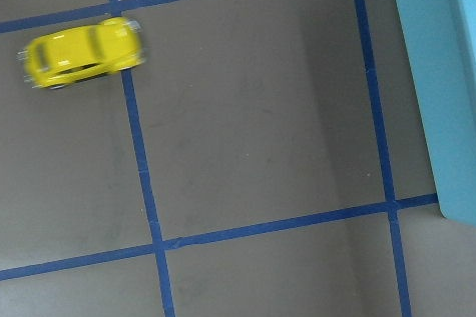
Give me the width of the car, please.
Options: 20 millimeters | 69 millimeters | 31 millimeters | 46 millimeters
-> 46 millimeters
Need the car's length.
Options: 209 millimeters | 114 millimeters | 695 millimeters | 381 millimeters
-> 114 millimeters
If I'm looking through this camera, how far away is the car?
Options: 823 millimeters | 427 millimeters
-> 427 millimeters
